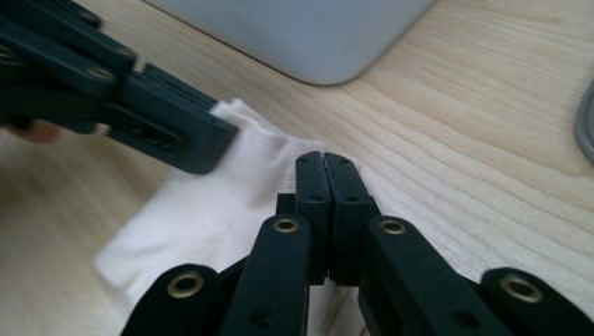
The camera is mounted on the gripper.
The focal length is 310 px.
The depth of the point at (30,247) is 0.136 metres.
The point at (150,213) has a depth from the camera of 0.117 metres.
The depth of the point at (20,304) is 0.123 metres.
